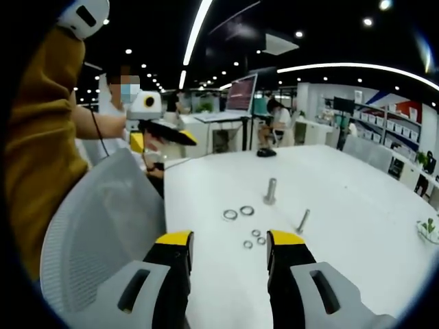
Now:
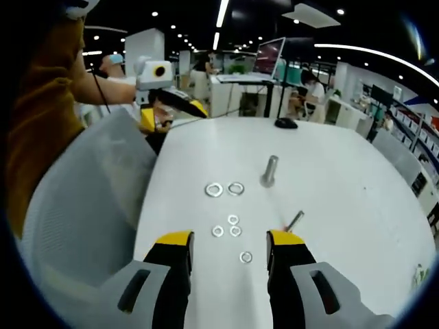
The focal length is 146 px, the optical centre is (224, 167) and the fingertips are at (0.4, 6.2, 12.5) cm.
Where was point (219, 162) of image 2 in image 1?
[224, 192]
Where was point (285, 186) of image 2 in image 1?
[284, 201]
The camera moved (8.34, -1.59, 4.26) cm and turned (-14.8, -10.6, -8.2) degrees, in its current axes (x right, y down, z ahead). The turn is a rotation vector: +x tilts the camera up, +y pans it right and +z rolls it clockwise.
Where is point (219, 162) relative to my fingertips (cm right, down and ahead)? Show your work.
Match in image 1: (224, 192)
Lens distortion: small
Corrected for the turn = (224, 192) rotated by (14.8, 10.6, 8.2) degrees = (250, 156)
Shift in x = 250 - 219 = 31 px
Pixels from centre = 250 - 224 = 26 px
Depth = (focal length * move right - pixels from centre * move ahead) / shift = (146 * 8.34 - 26 * 4.26) / 31 = (1217.64 - 110.76) / 31 = 1106.88 / 31 = 35.7 cm
Right of the camera = (x - centre x) * depth / focal length = (219 - 224) * 35.7 / 146 = -1.2 cm
Down from the camera = (y - centre y) * depth / focal length = (162 - 167) * 35.7 / 146 = -1.2 cm
From the fingertips = (right, down, depth) - fingertips = (-1.2, -1.2, 35.7) - (0.4, 6.2, 12.5) = (-1.6, -7.4, 23.2) cm
If I closed now, would that point be between the fingertips? no
